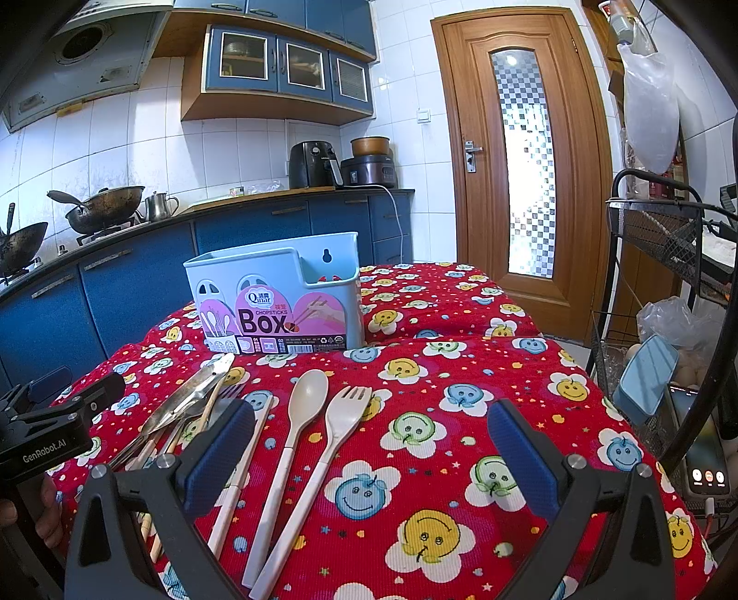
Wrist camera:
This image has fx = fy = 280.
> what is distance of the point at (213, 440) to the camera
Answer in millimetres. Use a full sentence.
The distance between the lens and the point at (213, 440) is 74 millimetres.
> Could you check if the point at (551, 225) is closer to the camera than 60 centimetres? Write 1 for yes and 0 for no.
0
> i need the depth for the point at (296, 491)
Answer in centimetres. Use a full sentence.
The camera sees the point at (296, 491) at a depth of 13.0 centimetres.
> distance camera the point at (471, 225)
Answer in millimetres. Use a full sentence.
Seen from the camera, the point at (471, 225) lies at a depth of 1415 millimetres.
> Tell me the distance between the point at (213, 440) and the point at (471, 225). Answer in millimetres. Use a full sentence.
The actual distance between the point at (213, 440) and the point at (471, 225) is close to 1571 millimetres.
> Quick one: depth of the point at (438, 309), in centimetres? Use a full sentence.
The z-distance from the camera to the point at (438, 309) is 33.8 centimetres.
